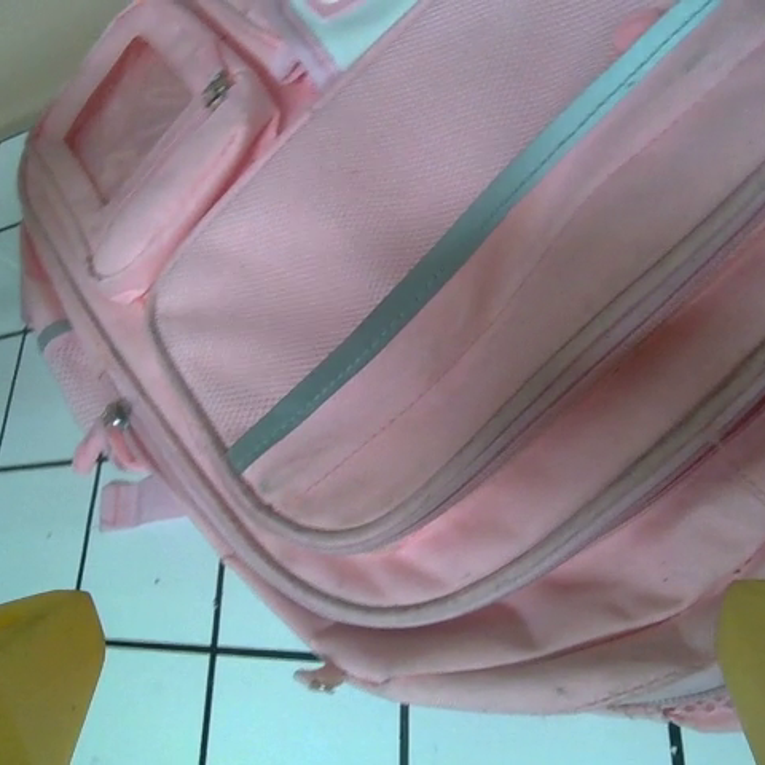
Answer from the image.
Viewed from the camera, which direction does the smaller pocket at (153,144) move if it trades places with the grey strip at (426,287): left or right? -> Right
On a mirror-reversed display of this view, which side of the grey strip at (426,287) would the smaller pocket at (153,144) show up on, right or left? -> Right
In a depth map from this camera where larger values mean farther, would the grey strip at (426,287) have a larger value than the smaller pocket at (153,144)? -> No
